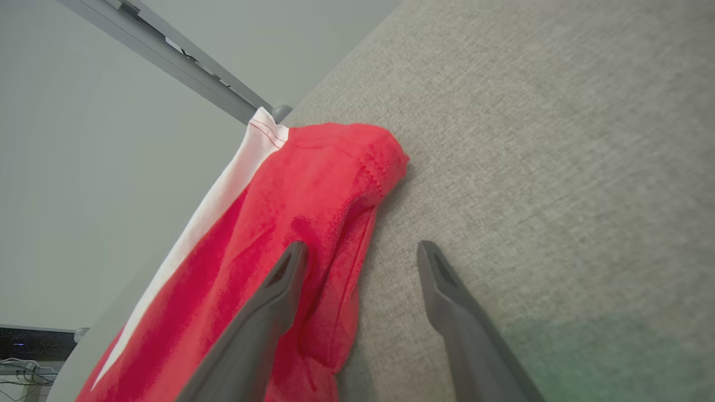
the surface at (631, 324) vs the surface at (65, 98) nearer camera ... the surface at (631, 324)
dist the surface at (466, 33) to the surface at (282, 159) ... 12 cm
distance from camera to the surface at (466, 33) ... 13 cm
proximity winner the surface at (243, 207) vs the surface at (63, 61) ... the surface at (243, 207)
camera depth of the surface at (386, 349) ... 9 cm
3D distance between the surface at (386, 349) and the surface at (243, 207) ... 11 cm
